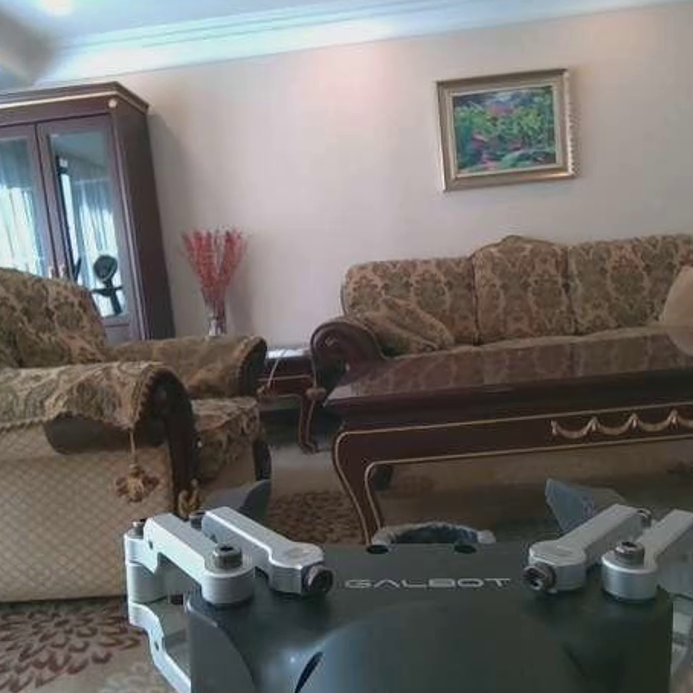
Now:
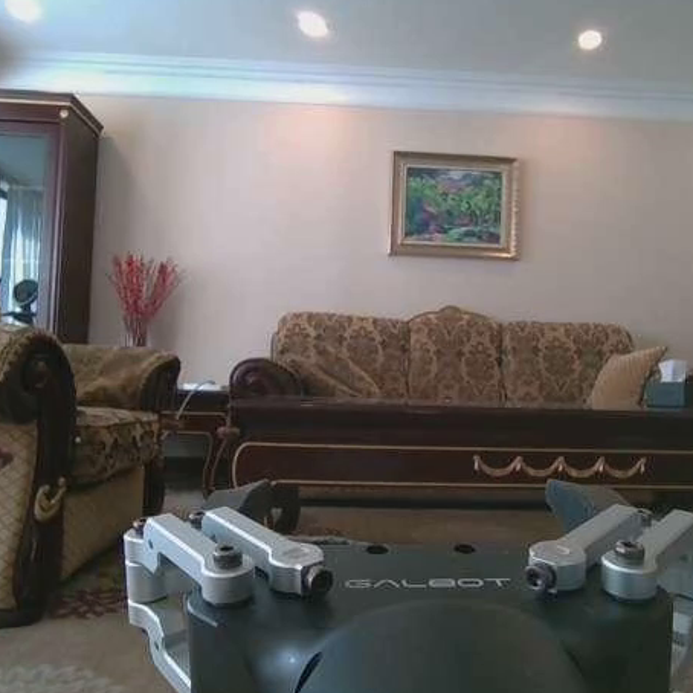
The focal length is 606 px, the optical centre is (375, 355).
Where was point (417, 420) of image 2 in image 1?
[496, 397]
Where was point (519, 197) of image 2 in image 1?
[573, 110]
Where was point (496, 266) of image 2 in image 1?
[555, 186]
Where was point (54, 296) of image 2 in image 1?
[136, 281]
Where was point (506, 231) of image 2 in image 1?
[561, 148]
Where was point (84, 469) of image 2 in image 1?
[209, 466]
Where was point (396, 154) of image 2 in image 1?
[439, 85]
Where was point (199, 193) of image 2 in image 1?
[250, 156]
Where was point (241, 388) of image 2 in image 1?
[322, 351]
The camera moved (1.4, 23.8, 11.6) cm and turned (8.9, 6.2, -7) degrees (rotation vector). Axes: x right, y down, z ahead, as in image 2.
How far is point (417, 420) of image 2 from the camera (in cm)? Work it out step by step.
In image 1: (496, 397)
Lens distortion: small
With the camera's turn undone = (496, 397) rotated by (-8.9, -6.2, 7) degrees = (419, 503)
Shift in y = 503 - 420 = 83 px
Pixels from centre = 503 - 355 = 148 px
Depth = (focal length * move down - pixels from centre * move ahead) / shift = (606 * 23.8 - 148 * 11.6) / 83 = (14422.8 - 1716.8) / 83 = 12706 / 83 = 153.1 cm
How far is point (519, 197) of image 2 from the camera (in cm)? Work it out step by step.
In image 1: (573, 110)
Lens distortion: small
With the camera's turn undone = (573, 110) rotated by (-8.9, -6.2, 7) degrees = (516, 239)
Shift in y = 239 - 197 = 42 px
Pixels from centre = 239 - 355 = -116 px
Depth = (focal length * move down - pixels from centre * move ahead) / shift = (606 * 23.8 - (-116) * 11.6) / 42 = (14422.8 - (-1345.6)) / 42 = 15768.4 / 42 = 375.4 cm
